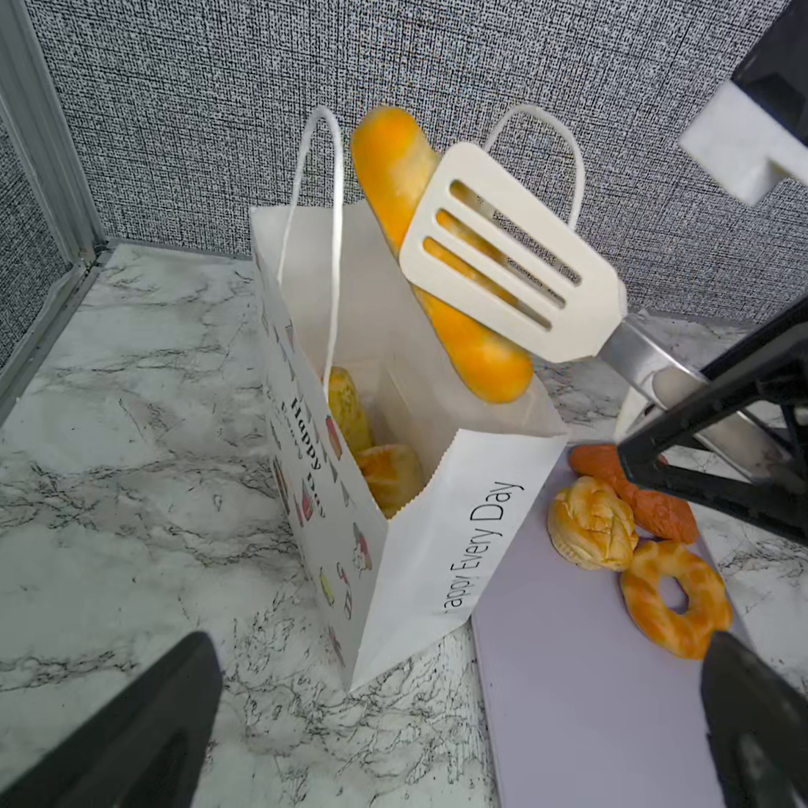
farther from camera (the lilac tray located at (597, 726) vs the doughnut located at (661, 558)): doughnut
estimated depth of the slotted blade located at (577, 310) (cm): 18.6
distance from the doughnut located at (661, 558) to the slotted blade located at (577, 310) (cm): 39.1
